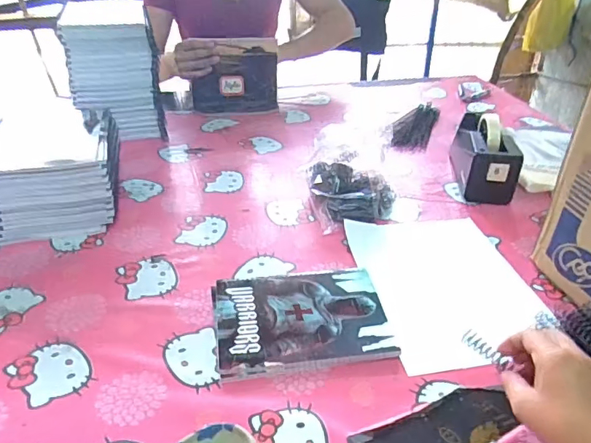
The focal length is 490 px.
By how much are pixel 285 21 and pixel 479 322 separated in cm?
151.2

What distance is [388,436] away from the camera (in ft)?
1.531

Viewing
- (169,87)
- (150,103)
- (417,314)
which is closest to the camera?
(417,314)

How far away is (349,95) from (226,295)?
892 mm

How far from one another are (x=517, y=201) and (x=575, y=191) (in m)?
0.230

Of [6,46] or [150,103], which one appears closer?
[150,103]

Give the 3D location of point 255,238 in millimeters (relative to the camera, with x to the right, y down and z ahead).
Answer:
(-59, 25, 727)

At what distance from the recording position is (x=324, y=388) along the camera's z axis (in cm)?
51.1

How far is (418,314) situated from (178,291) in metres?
0.300

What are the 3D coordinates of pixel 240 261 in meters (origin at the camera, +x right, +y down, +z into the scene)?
(-0.077, 0.056, 0.684)

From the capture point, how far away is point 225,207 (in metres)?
0.806

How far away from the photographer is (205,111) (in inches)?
46.04

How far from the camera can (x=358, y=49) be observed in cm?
180.2

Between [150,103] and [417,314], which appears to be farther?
[150,103]

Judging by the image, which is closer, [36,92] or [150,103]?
[150,103]

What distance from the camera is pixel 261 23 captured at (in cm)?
137.8

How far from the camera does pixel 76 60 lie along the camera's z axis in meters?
0.906

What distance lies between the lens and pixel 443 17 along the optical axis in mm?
1960

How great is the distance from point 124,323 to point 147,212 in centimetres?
24.6

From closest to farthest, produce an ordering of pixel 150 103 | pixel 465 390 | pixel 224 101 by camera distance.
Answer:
pixel 465 390
pixel 150 103
pixel 224 101

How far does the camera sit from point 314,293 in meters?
0.618

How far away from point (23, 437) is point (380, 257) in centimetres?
46.7

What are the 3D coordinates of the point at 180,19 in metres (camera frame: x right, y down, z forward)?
(-0.320, -0.561, 1.372)
